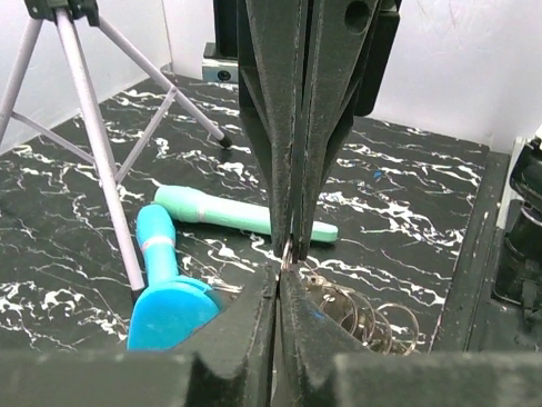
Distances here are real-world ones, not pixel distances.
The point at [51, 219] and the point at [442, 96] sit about 64.9 cm from each other.
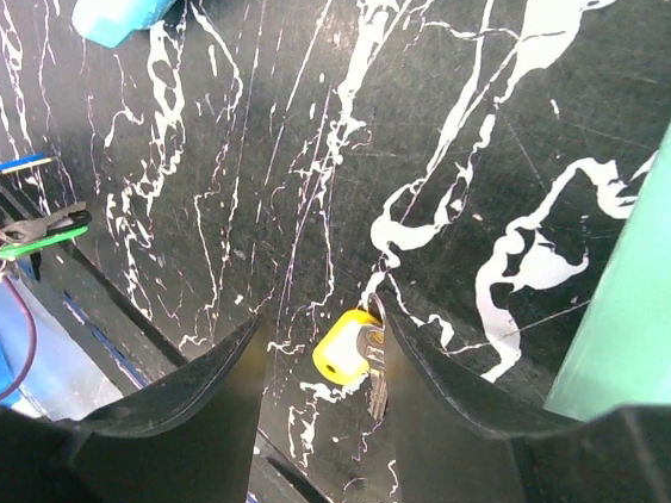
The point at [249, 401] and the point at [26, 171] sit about 34.3 cm from each other.
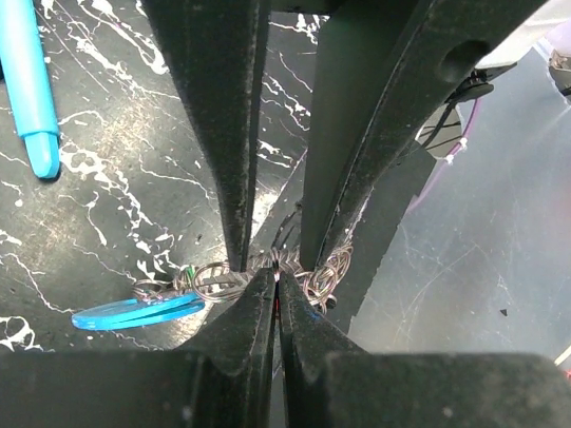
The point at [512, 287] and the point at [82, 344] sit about 55.3 cm from each other.
